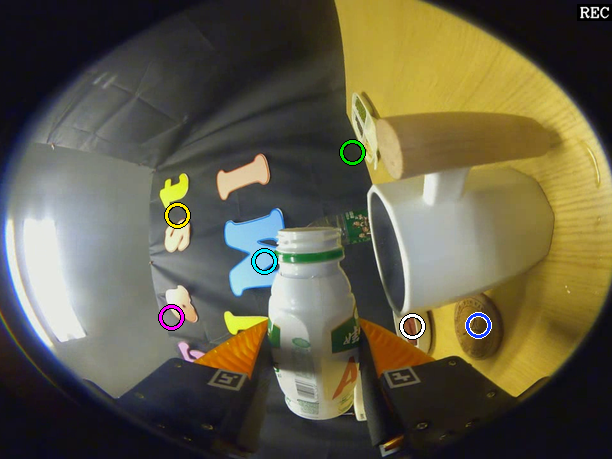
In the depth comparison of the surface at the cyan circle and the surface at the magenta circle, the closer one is the surface at the cyan circle.
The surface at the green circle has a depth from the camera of 0.748 m.
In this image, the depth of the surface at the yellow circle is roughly 0.959 m.
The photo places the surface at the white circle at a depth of 0.276 m.
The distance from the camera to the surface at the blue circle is 0.110 m.
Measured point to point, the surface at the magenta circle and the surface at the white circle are 1.177 m apart.
